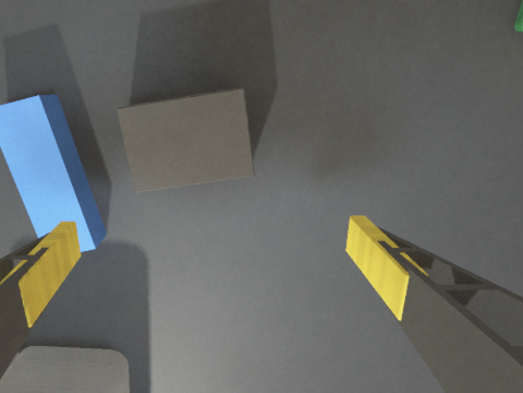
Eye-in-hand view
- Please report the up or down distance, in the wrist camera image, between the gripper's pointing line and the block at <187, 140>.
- Up: 0.031m
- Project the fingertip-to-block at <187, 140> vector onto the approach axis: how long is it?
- 0.041m
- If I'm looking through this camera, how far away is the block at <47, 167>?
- 0.182m
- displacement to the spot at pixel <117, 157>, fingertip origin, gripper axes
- Left: 0.053m / up: 0.016m / forward: 0.067m
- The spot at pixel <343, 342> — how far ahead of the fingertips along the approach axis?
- 0.059m
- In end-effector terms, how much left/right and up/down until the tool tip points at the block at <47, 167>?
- Left: 0.084m / up: 0.016m
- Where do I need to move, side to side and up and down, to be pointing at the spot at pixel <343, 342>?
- Right: 0.086m / down: 0.105m
